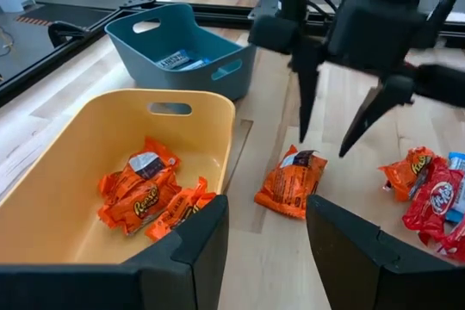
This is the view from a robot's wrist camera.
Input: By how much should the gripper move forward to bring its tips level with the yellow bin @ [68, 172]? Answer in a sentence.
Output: The forward distance from the fingertips along the gripper's pointing direction to the yellow bin @ [68, 172] is 12.0 centimetres.
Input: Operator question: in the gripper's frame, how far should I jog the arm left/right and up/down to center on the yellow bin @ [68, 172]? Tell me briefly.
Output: Move 15.9 centimetres to the left and 3.7 centimetres down.
